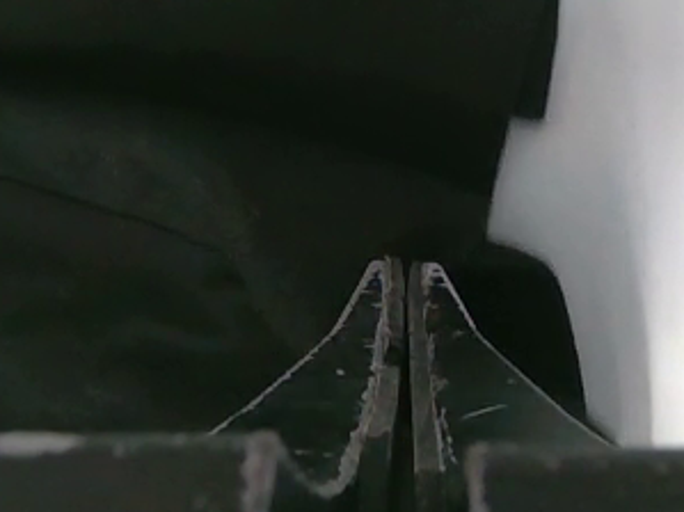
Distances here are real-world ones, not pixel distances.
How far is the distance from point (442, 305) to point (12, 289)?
161mm

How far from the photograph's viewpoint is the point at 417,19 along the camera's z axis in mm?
184

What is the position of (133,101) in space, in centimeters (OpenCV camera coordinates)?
(-4.8, -3.6, 20.8)

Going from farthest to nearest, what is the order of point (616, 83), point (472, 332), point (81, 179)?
point (81, 179), point (616, 83), point (472, 332)

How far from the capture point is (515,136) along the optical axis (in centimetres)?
18.9

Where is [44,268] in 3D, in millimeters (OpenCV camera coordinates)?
(-76, 3, 239)

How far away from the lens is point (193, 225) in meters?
0.212

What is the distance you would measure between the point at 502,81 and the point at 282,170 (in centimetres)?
5.2

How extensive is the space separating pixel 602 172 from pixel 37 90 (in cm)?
13.3

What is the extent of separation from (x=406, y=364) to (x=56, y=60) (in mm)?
148

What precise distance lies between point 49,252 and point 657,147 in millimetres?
153

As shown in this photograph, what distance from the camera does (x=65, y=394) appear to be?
246 mm

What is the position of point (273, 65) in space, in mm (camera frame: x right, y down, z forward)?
(-15, -42, 196)

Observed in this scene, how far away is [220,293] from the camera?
0.727 ft

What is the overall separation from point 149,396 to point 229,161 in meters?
0.070

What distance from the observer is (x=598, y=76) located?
17.7 cm

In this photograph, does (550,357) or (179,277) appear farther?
(179,277)

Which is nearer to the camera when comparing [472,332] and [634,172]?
[472,332]

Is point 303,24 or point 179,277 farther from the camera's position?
point 179,277

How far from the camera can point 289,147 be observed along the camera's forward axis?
199 millimetres

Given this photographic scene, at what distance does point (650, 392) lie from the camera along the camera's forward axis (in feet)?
0.641

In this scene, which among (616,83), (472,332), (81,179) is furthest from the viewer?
(81,179)

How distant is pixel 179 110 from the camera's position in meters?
0.205
